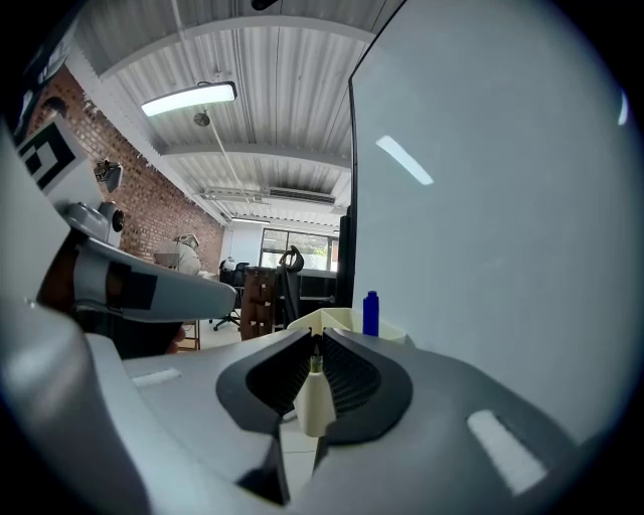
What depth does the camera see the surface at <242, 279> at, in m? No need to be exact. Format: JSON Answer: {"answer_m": 2.60}
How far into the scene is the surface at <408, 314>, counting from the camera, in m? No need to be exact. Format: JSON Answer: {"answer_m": 0.14}
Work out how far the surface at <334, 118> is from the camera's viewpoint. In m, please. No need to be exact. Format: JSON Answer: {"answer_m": 1.48}
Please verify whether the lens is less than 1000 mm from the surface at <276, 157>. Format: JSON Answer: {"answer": false}
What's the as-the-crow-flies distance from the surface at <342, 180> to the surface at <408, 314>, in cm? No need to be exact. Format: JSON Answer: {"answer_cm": 308}
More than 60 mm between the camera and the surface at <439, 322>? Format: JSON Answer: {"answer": true}
